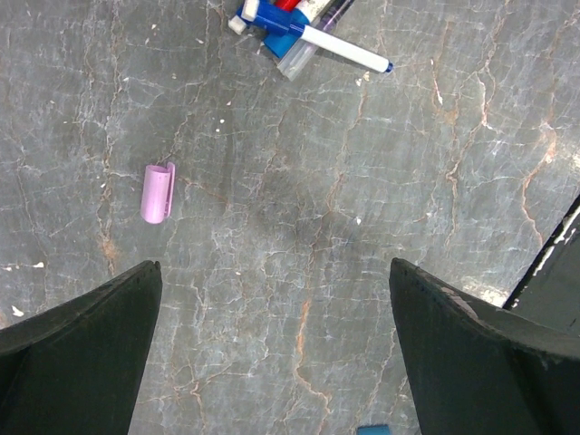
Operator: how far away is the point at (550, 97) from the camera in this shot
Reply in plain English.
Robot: Around 12.0 in.
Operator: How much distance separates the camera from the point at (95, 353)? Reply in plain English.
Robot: The point at (95, 353) sits about 3.7 in away.
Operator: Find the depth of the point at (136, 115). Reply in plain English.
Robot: The camera is 11.0 in from the point at (136, 115).
